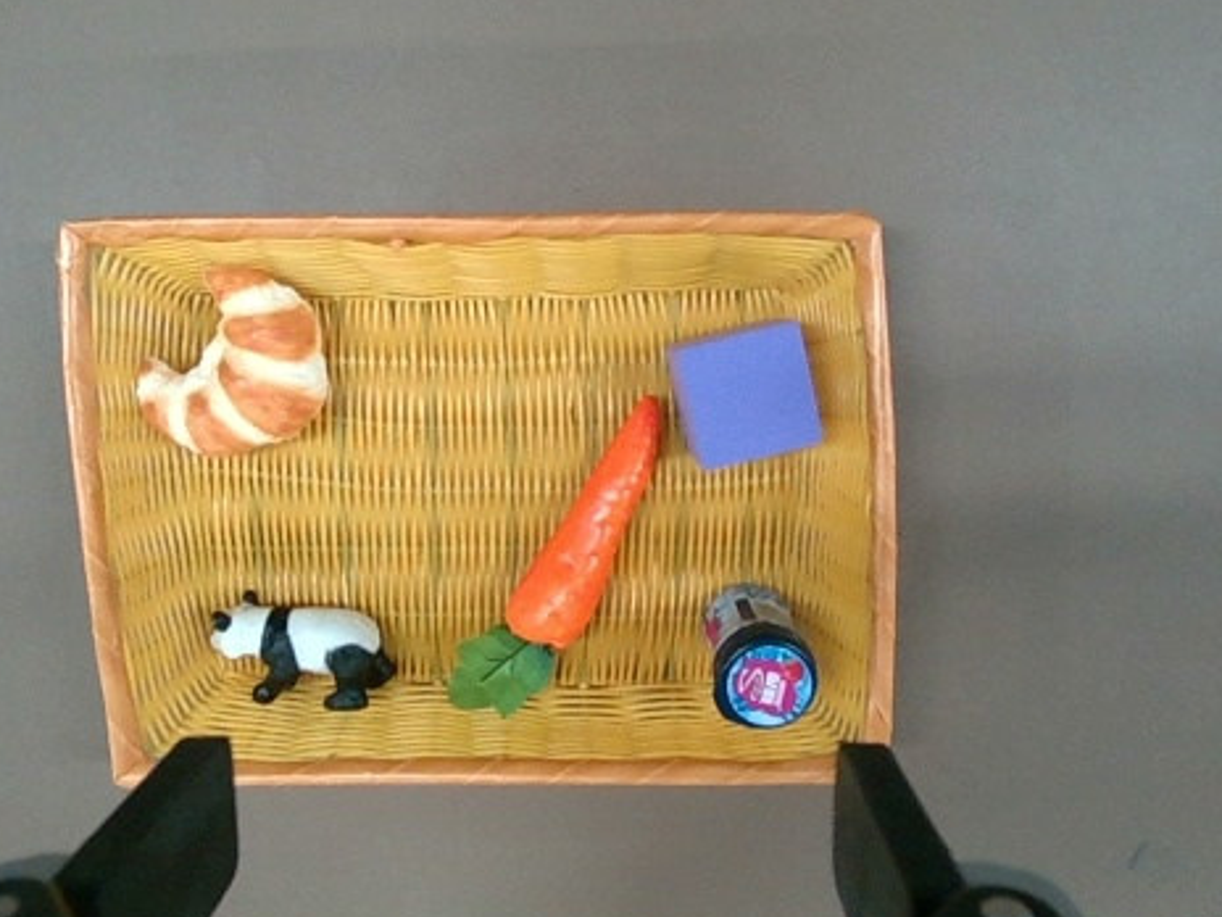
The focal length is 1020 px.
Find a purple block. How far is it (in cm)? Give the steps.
Pixel: (743, 393)
Opposite edges: (680, 409), (811, 380)
Size in the image = √((811 − 680)² + (409 − 380)²) = 134 px
Actual size ≈ 6.4 cm
Depth = focal length × actual size ÷ size in the image = 1020 × 6.4 ÷ 134 = 48.7 cm
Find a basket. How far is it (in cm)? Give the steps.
Pixel: (493, 346)
Opposite edges: (78, 500), (892, 497)
Size in the image = √((892 − 78)² + (500 − 497)²) = 814 px
Actual size ≈ 39.5 cm
Depth = focal length × actual size ÷ size in the image = 1020 × 39.5 ÷ 814 = 49.5 cm
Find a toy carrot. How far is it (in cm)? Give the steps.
Pixel: (504, 667)
Opposite edges: (474, 707), (658, 453)
Size in the image = √((658 − 474)² + (707 − 453)²) = 314 px
Actual size ≈ 16.0 cm
Depth = focal length × actual size ÷ size in the image = 1020 × 16.0 ÷ 314 = 52.0 cm
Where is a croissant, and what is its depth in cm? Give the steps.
Pixel: (254, 391)
Opposite edges: (188, 447), (297, 295)
Size in the image = √((297 − 188)² + (447 − 295)²) = 187 px
Actual size ≈ 9.5 cm
Depth = focal length × actual size ÷ size in the image = 1020 × 9.5 ÷ 187 = 51.8 cm
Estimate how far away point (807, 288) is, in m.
0.520
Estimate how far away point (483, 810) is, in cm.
58.0
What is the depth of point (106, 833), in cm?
12.0
